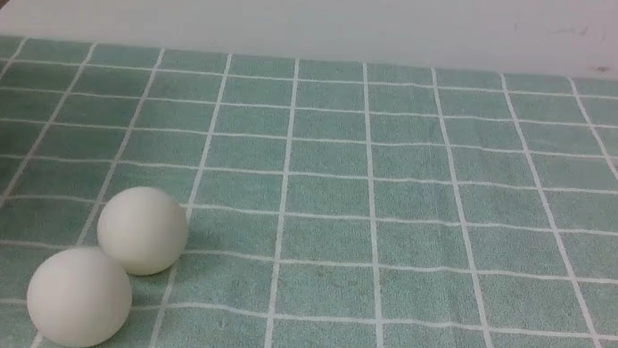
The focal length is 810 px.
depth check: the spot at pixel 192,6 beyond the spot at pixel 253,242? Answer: Yep
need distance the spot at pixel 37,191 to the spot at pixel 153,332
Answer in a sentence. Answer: The spot at pixel 153,332 lies at a distance from the spot at pixel 37,191 of about 5.2 inches.
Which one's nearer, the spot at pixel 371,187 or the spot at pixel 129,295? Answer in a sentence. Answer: Looking at the spot at pixel 371,187 and the spot at pixel 129,295, the camera sits closer to the spot at pixel 129,295.
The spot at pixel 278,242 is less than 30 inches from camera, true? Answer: Yep
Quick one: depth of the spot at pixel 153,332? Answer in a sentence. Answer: The range from the camera to the spot at pixel 153,332 is 13.7 inches.
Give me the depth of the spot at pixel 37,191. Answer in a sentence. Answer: From where the picture was taken, the spot at pixel 37,191 is about 17.1 inches away.
